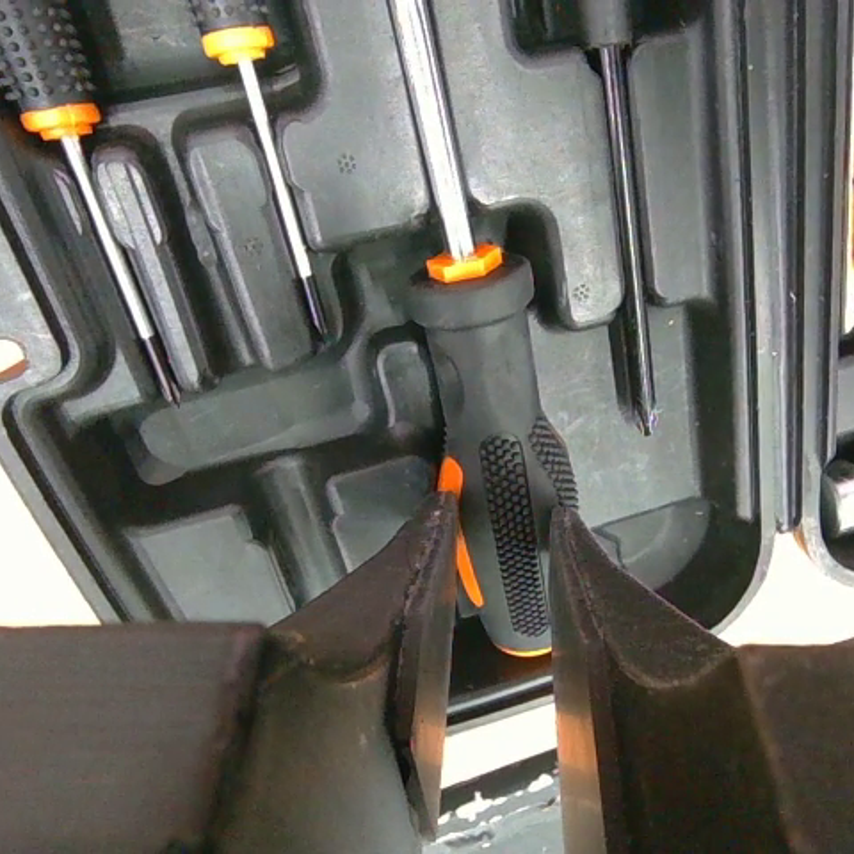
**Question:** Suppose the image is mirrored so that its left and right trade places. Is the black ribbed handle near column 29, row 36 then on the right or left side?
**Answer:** Right

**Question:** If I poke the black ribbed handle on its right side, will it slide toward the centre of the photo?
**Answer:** No

